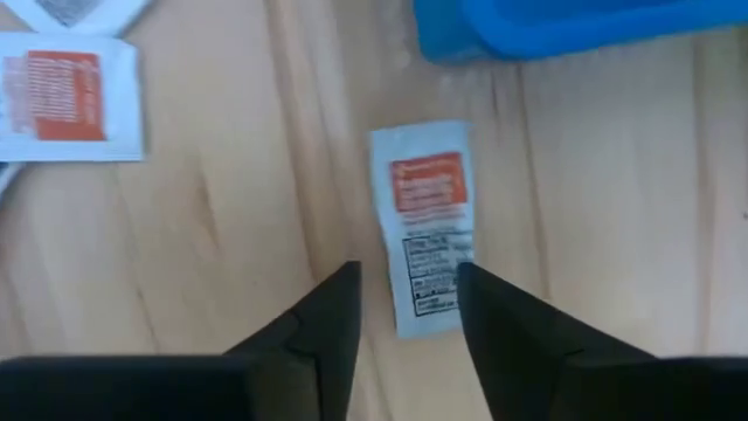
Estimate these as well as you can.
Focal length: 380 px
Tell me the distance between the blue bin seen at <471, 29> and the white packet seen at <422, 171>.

roughly 55mm

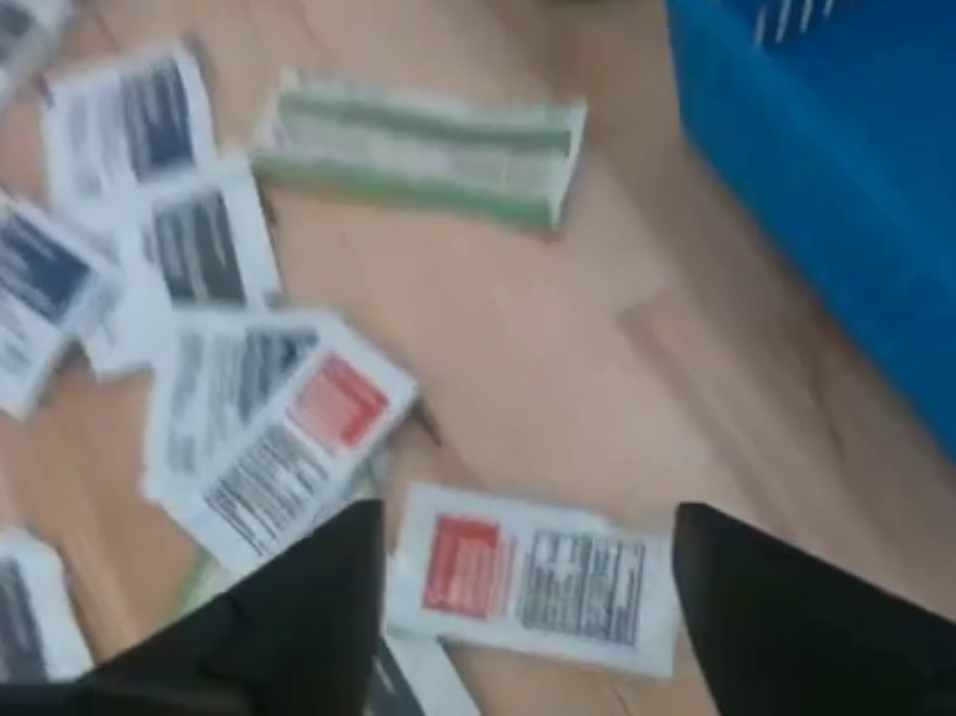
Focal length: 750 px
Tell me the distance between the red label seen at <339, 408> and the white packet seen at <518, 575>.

roughly 58mm

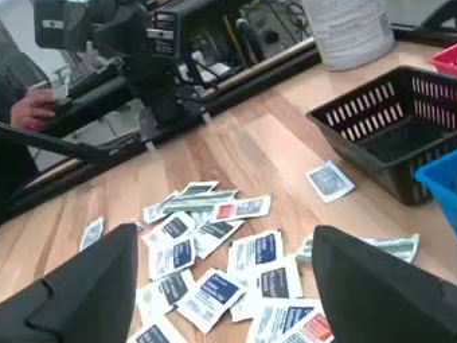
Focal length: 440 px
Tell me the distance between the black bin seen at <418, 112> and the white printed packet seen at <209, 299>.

roughly 274mm

